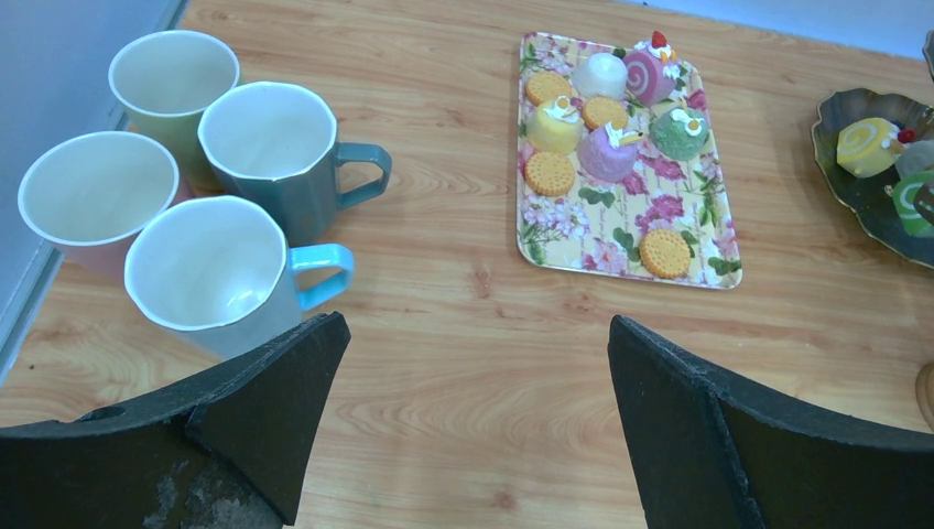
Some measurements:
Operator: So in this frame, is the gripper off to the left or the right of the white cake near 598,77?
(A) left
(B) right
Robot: A
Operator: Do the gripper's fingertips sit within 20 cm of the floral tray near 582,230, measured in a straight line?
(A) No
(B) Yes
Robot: A
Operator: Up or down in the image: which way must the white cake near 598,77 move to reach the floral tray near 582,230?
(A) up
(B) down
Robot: B
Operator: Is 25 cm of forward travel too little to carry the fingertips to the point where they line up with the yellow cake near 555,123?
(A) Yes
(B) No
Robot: A
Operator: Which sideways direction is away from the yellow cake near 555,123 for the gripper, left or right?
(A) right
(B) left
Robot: B
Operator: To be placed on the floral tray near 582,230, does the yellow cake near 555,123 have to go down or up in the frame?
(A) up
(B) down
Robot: B
